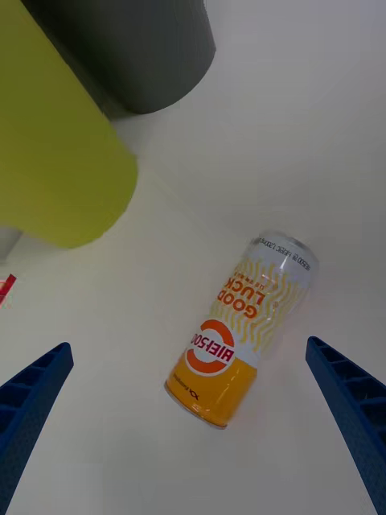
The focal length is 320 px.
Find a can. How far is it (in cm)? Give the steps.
Position in the image: (240, 327)
Edge pixels: (191, 412), (295, 239)
Span in the image = √((295 − 191)² + (412 − 239)²) = 202 px
Real span ≈ 13.3 cm
Distance from the camera = focal length × real span / span in the image = 320 × 13.3 / 202 = 21.1 cm
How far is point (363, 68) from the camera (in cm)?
29.4
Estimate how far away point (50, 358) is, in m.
0.13
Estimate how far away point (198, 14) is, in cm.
35.2
